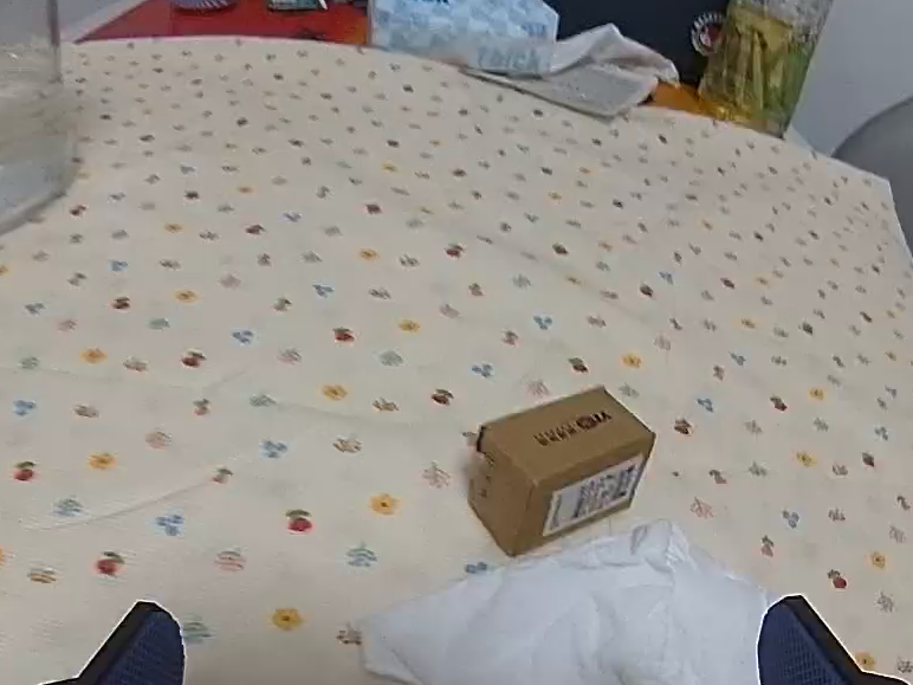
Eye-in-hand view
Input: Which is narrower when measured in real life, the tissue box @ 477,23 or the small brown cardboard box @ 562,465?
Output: the small brown cardboard box
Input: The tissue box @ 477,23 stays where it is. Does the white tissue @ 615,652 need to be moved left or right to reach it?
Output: left
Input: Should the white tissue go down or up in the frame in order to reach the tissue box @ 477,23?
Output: up
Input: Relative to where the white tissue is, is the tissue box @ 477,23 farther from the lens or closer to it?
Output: farther
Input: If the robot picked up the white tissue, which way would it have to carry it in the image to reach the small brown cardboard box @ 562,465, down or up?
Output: up
